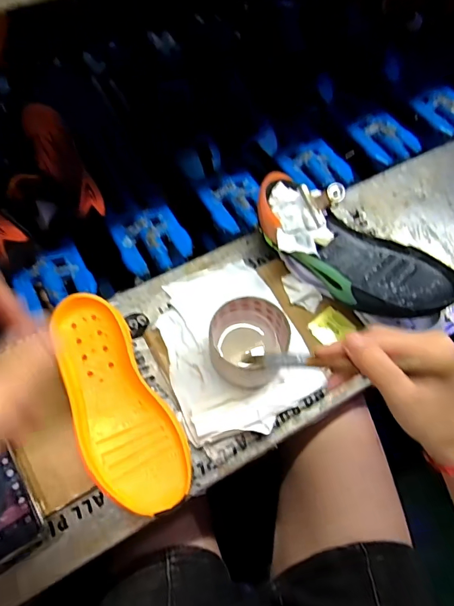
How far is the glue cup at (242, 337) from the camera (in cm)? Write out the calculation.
Edge pixels: (249, 296), (249, 389)
True span ≈ 9.9 cm
Span in the image = 389 - 296 = 93 px
Focal length ≈ 410 px
Distance = focal length * true span / span in the image = 410 * 9.9 / 93 = 43.6 cm
